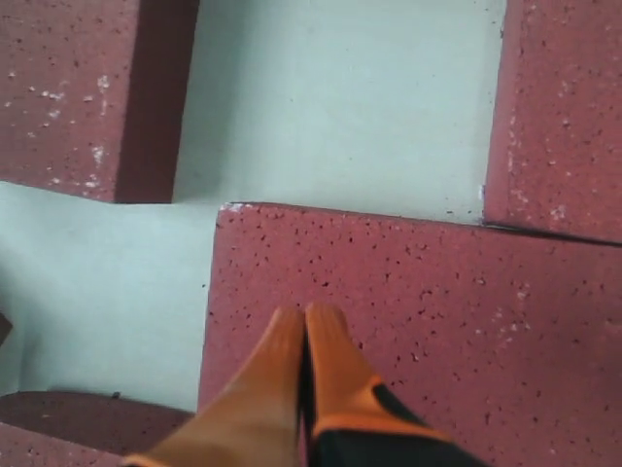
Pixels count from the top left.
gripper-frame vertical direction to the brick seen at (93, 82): up
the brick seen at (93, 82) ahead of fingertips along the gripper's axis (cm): 13.0
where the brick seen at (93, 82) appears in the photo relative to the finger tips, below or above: above
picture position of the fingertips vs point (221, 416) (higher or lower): higher
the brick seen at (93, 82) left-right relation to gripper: left
